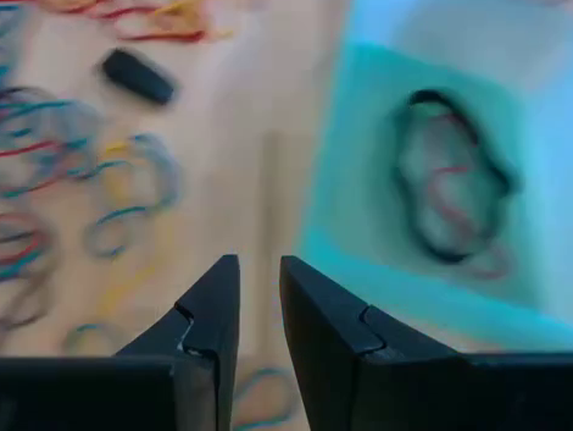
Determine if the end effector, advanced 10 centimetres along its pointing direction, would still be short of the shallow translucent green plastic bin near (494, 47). yes
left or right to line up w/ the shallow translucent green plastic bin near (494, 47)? right
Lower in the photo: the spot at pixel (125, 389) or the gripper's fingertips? the spot at pixel (125, 389)
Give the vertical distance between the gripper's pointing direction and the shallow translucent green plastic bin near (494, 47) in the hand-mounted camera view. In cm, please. 6.7 centimetres up
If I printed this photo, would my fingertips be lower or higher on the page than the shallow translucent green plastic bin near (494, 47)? lower
